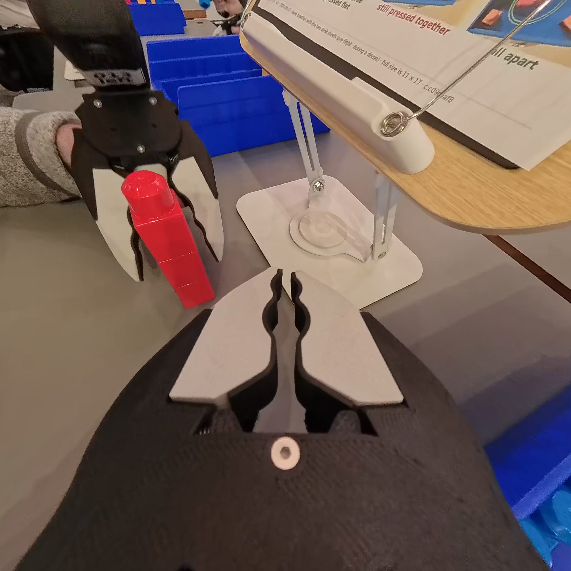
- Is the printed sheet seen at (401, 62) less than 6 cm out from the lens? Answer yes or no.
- No.
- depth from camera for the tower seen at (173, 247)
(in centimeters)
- It's roughly 18.2 cm from the lens.
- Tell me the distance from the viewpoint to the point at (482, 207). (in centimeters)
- 10.1 cm, roughly.
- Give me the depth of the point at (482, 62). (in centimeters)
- I'd estimate 10.7 cm.
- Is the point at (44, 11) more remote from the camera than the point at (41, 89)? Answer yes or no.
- No.
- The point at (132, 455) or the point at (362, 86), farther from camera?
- the point at (362, 86)
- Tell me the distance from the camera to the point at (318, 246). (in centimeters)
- I'd say 29.4 cm.
